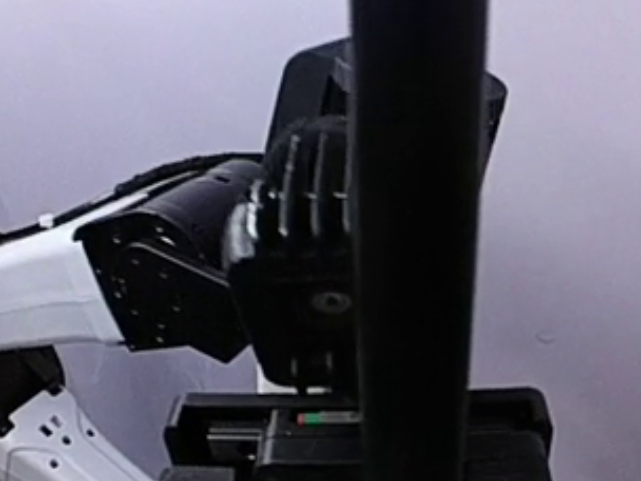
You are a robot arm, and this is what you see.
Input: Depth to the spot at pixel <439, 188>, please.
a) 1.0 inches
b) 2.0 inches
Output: b
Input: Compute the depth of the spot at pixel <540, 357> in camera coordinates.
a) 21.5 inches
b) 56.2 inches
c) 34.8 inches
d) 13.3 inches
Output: a
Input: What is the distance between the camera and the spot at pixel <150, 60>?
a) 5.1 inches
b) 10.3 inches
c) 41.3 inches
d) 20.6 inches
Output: d
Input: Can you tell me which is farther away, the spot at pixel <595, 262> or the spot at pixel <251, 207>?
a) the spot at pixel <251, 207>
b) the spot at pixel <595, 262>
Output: b
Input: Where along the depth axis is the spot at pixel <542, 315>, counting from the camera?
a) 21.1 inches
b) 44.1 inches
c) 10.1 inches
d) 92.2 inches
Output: a
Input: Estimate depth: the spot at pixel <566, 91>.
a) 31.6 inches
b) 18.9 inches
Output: b
